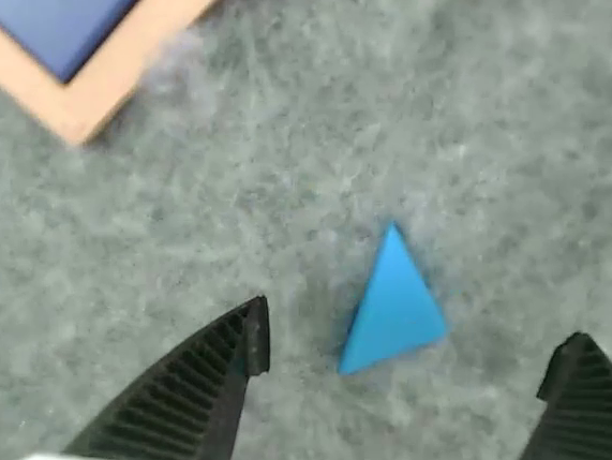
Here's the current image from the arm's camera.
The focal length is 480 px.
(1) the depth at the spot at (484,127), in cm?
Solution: Roughly 12.1 centimetres from the viewpoint.
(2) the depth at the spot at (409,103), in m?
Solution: Depth: 0.117 metres.
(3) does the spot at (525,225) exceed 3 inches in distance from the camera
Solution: Yes.
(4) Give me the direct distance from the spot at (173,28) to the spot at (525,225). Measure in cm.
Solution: The distance is about 10.1 centimetres.
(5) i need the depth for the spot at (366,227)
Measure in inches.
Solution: 5.1 inches or so.
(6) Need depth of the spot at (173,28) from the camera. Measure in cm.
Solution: Maybe 10.2 centimetres.
